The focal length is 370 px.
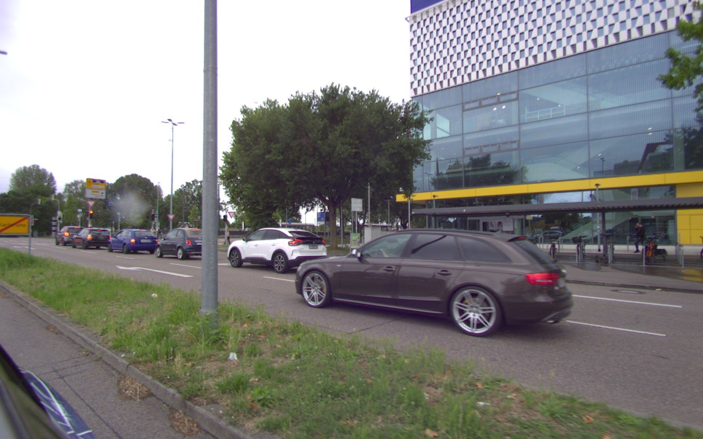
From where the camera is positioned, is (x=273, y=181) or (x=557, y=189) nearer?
(x=273, y=181)

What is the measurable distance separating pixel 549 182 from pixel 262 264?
27.2 meters

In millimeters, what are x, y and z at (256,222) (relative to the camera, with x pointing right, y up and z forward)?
(-11575, -293, 44447)

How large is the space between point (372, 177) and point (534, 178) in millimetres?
16052

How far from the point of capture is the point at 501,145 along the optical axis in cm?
3350

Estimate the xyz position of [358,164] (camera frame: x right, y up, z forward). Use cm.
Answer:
(43, 319, 2208)

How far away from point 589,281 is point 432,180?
1971 inches

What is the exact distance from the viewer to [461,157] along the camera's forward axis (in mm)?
35842

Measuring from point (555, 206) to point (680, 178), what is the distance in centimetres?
1693

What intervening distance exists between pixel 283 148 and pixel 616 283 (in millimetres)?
19901

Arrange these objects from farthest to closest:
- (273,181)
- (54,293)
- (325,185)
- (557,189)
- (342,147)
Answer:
(557,189)
(273,181)
(325,185)
(342,147)
(54,293)

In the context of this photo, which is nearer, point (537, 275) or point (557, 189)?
point (537, 275)

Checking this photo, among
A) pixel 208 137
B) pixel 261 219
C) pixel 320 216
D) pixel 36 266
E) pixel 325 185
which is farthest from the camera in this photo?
pixel 320 216

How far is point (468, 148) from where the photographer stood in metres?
35.4

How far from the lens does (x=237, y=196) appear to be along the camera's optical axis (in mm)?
43405

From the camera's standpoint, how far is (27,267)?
11071 millimetres

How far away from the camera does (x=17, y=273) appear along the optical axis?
975 centimetres

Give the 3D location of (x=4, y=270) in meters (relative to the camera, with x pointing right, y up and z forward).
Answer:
(-9.50, -1.37, 9.97)

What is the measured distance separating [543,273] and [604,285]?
1.96ft

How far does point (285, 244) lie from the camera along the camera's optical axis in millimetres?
11800

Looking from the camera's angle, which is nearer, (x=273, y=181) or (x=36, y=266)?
(x=36, y=266)

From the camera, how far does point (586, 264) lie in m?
4.18

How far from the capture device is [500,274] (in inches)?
181
